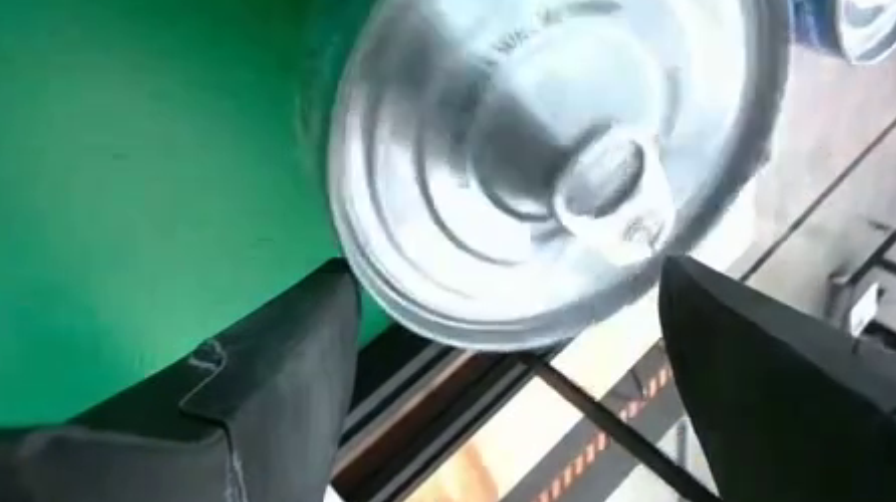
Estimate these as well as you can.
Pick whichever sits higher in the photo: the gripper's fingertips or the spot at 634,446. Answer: the gripper's fingertips
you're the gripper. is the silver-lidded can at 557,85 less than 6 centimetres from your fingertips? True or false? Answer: true
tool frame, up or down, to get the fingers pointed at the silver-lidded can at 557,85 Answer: up
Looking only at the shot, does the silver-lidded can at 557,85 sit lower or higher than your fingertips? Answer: higher
